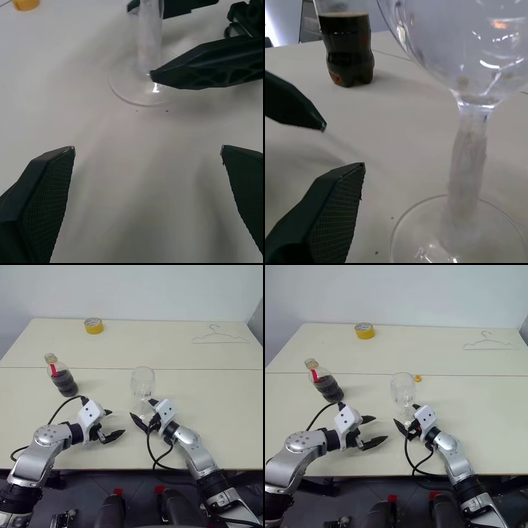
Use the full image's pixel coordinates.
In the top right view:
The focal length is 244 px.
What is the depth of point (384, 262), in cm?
11.8
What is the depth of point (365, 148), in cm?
20.2
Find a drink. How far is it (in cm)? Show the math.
Position in the image: (350, 48)
Endpoints: (326, 51), (370, 45)
Size in the image = sqrt((370 - 326)^2 + (51 - 45)^2) = 44 px
Real size: about 5.6 cm
Distance from the camera = focal length * real size / size in the image = 244 * 5.6 / 44 = 31.1 cm
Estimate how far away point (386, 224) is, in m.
0.137
